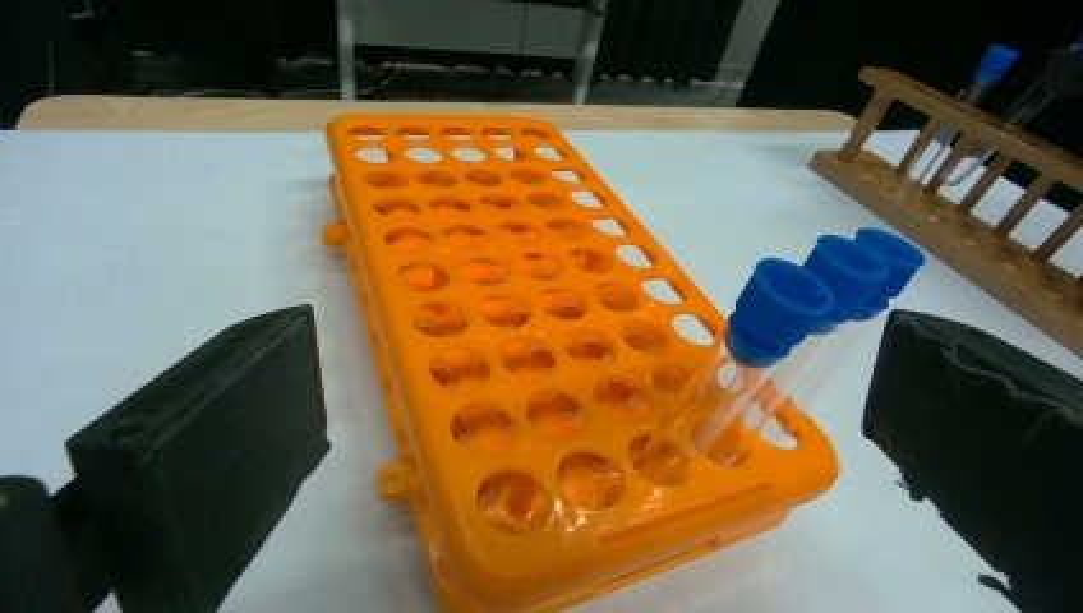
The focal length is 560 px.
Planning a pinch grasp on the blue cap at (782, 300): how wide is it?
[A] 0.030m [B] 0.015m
[B]
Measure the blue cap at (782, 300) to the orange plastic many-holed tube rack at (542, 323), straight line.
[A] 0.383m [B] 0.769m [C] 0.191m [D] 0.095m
[D]
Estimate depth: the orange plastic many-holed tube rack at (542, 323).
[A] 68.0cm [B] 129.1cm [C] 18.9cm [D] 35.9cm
[C]
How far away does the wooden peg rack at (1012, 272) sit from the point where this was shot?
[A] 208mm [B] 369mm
[B]
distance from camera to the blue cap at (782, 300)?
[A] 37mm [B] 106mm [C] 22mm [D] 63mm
[B]
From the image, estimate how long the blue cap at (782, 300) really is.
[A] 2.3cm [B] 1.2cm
[A]
